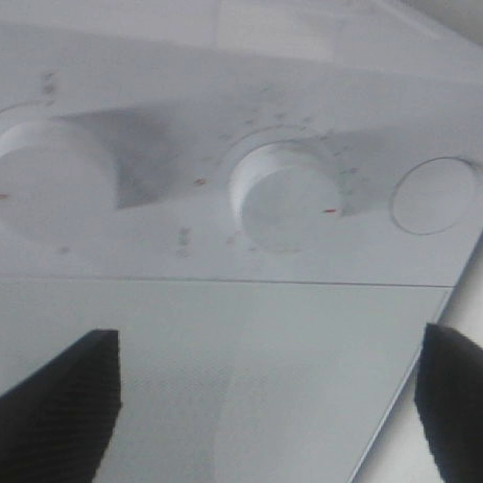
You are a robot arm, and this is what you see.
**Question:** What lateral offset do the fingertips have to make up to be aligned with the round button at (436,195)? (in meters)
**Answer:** 0.067 meters to the right

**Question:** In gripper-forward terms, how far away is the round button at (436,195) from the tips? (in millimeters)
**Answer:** Approx. 91 millimeters

